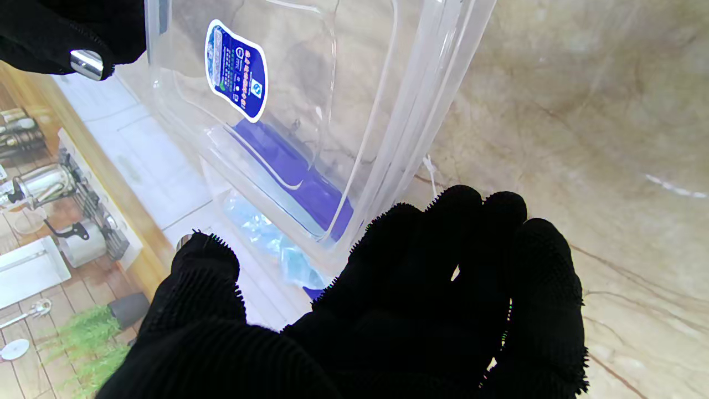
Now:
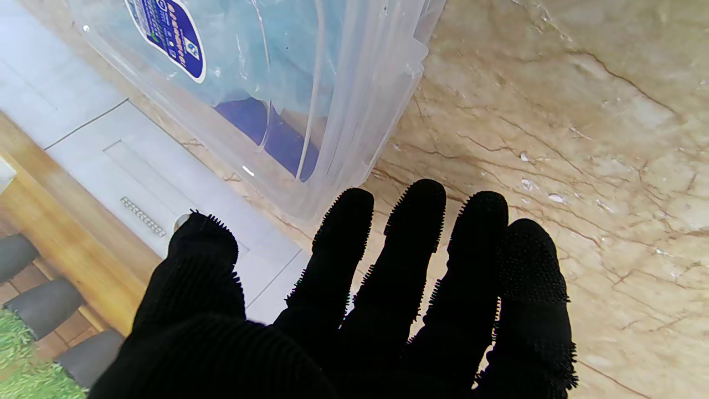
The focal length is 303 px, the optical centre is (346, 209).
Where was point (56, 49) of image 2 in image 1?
[176, 156]
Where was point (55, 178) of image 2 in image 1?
[165, 251]
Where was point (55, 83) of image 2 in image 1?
[173, 182]
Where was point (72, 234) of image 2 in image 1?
hidden
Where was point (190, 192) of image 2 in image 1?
[251, 270]
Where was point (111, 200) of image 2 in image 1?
hidden
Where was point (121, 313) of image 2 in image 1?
hidden
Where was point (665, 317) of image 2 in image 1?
out of view
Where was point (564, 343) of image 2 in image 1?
on the gripper
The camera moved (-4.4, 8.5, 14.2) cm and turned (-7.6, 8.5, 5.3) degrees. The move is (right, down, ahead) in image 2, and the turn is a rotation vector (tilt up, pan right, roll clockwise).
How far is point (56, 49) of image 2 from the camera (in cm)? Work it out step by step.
Same point in image 1: (176, 156)
Lens distortion: too large to triangulate
Depth ≈ 46.4 cm
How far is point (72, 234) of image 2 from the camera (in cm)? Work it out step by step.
Same point in image 1: hidden, so can't triangulate
Depth ≈ 35.8 cm
